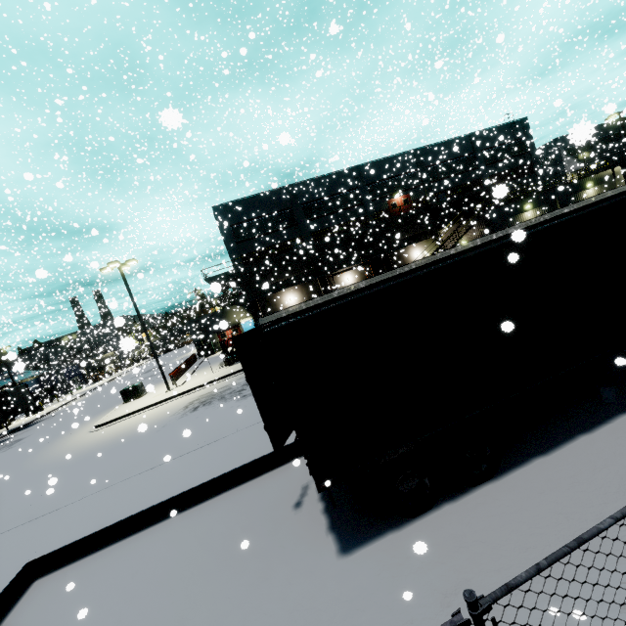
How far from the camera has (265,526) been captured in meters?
6.39

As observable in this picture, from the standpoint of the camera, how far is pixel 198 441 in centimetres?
1186

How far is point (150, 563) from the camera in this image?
6.50m

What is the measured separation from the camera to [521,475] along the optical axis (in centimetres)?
541

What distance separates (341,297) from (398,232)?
34.3 meters

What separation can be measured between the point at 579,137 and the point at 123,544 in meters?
10.7

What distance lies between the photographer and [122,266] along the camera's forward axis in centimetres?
2325

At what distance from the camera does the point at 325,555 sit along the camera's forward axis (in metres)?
5.23

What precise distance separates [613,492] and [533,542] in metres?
1.49

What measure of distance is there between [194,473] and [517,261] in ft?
30.7

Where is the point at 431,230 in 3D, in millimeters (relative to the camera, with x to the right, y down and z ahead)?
(14203, -9878, 37406)

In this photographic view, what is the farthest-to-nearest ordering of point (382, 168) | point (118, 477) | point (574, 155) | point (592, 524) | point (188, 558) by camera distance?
point (574, 155), point (382, 168), point (118, 477), point (188, 558), point (592, 524)

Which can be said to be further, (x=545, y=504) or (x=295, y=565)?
(x=295, y=565)

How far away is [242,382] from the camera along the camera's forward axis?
62.1ft

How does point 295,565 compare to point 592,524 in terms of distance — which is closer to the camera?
point 592,524

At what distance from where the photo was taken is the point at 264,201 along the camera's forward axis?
110 ft

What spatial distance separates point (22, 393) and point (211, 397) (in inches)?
1224

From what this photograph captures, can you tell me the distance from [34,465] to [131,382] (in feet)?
86.0

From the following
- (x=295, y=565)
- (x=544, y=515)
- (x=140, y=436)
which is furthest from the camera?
(x=140, y=436)

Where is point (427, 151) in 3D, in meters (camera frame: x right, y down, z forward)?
(13.72, -19.33, 37.38)

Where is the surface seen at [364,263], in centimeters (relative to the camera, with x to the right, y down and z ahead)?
(556, -535, 3388)

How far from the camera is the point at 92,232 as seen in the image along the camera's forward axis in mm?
5816

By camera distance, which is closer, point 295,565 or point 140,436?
point 295,565
